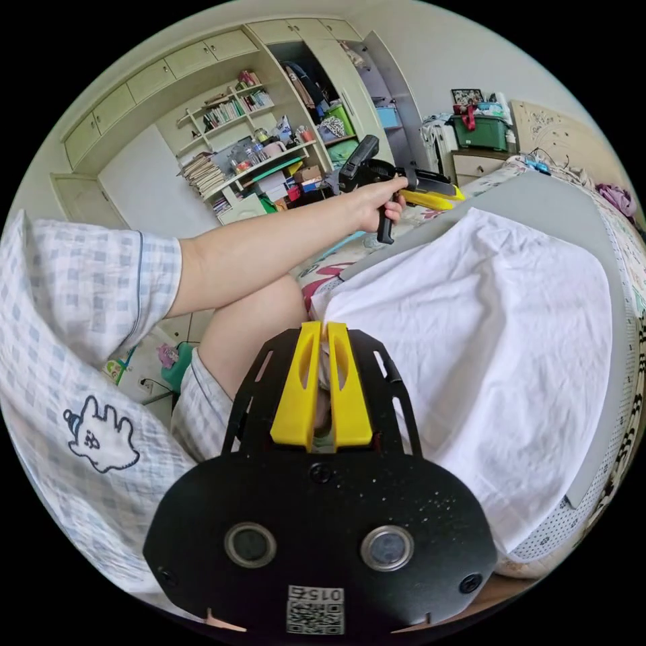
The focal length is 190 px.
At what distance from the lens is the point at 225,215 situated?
212.5 centimetres
